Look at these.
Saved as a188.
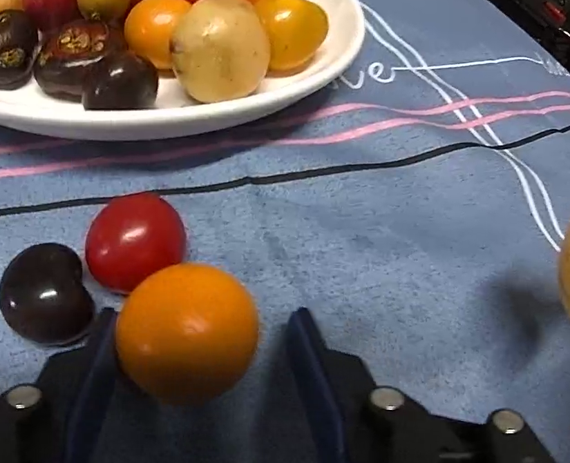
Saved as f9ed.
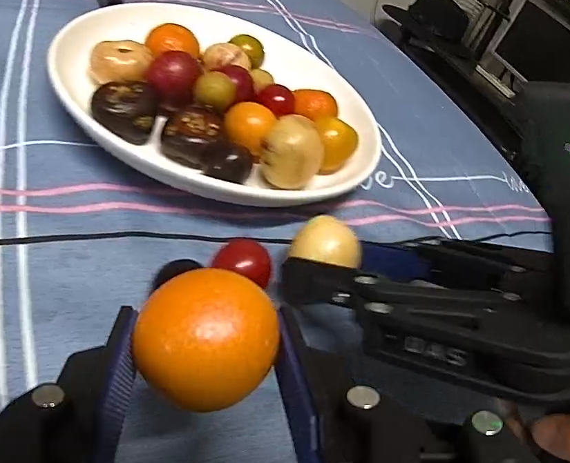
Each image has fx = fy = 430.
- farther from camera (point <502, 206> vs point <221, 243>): Point <502, 206>
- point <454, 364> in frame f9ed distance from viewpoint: 12.7 centimeters
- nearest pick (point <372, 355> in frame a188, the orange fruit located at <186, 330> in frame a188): The orange fruit located at <186, 330> in frame a188
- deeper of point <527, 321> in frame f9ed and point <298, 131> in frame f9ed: Point <298, 131> in frame f9ed
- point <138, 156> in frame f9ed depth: 20.1 centimeters
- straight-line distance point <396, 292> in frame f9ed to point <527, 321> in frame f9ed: 5.3 centimeters
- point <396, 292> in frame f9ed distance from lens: 15.8 centimeters
